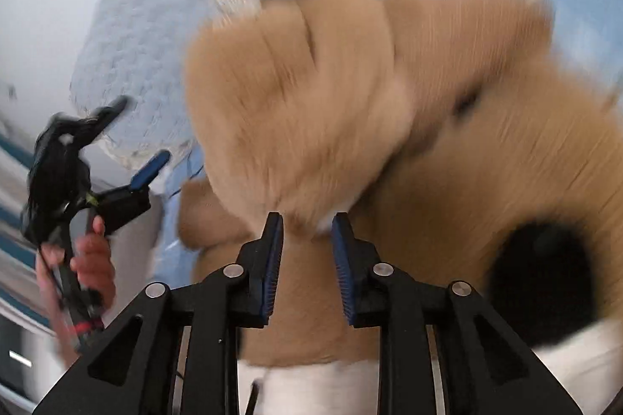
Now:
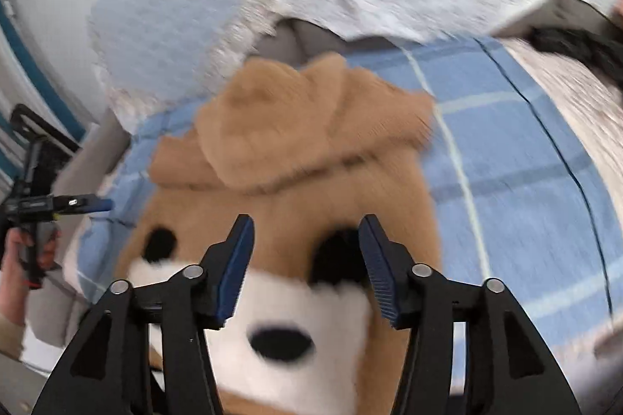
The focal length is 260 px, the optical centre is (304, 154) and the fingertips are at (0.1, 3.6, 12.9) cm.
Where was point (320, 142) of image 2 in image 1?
[397, 93]
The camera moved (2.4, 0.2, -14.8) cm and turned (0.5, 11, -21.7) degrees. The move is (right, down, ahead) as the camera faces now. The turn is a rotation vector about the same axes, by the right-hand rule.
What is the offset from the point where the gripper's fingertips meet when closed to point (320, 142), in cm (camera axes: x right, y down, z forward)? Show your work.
Same point in image 1: (397, 93)
Lens distortion: too large to triangulate
Depth by eye ≈ 32.1 cm
Right of the camera = (x - centre x) · depth / focal length = (320 - 304) · 32.1 / 260 = 2.0 cm
Down from the camera = (y - centre y) · depth / focal length = (142 - 154) · 32.1 / 260 = -1.5 cm
Offset = (right, down, depth) - fingertips = (2.0, -1.5, 32.1) - (0.1, 3.6, 12.9) = (1.9, -5.1, 19.2) cm
Would closing now pinch that exact spot? no
